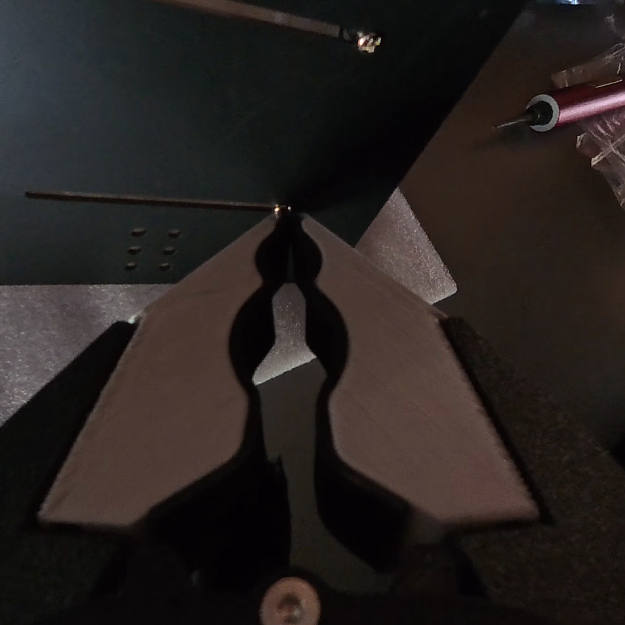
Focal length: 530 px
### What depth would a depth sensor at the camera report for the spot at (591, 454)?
Roughly 3.0 inches.

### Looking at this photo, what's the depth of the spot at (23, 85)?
Roughly 4.0 inches.

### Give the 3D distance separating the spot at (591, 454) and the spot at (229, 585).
Roughly 4.6 inches.

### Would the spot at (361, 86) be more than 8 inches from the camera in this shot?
No.

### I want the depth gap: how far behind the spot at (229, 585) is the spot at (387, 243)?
Roughly 2.3 inches.

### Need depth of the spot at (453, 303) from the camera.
Roughly 8.6 inches.

